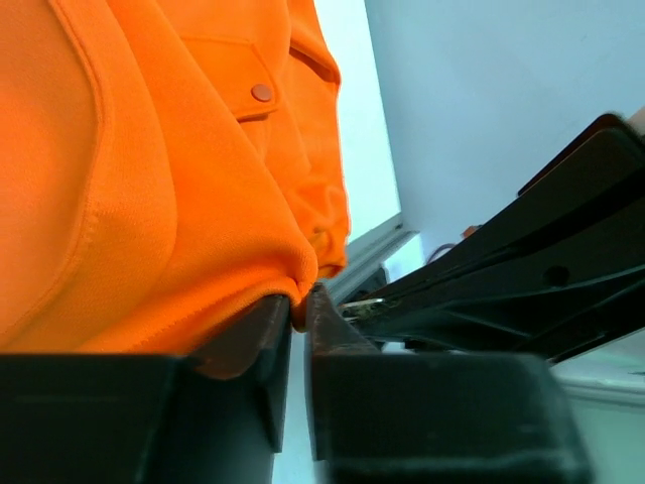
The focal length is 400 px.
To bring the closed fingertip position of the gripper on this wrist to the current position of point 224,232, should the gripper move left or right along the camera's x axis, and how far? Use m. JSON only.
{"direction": "left", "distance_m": 0.024}

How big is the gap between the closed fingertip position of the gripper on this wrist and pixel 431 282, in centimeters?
5.4

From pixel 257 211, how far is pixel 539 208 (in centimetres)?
10.9

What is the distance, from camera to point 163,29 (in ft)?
0.453

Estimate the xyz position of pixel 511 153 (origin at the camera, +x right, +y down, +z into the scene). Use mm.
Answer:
(316, -148, 631)

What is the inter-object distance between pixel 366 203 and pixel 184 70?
0.457m

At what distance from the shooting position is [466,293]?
15.4 cm

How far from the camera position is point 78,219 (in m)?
0.108

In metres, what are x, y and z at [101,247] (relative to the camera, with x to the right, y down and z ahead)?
(-0.059, 0.000, 0.109)

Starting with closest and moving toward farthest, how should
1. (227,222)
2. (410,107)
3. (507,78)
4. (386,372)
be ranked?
1. (386,372)
2. (227,222)
3. (507,78)
4. (410,107)

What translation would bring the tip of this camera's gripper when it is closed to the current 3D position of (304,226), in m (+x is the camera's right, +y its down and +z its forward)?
(-0.004, -0.035, 0.232)

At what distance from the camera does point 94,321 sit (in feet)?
0.372

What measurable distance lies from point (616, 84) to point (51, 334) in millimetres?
705

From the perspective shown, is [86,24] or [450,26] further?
[450,26]

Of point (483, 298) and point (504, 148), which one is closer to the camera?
point (483, 298)

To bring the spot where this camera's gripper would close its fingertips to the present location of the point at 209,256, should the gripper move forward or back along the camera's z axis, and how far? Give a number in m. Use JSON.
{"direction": "back", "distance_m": 0.026}

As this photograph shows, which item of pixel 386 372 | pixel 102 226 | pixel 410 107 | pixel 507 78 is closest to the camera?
pixel 386 372

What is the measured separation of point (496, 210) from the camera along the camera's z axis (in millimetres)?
666

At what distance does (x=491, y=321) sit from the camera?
0.557ft

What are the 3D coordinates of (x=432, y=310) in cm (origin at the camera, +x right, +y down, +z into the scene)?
(4.7, 2.6, 15.9)

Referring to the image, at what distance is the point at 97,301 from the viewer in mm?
112

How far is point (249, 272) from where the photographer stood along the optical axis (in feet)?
0.421

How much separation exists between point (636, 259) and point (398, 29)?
646mm

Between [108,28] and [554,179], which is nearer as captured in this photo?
[108,28]

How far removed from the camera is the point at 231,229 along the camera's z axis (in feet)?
0.420

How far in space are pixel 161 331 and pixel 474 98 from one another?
0.656 metres

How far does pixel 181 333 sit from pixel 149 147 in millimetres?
58
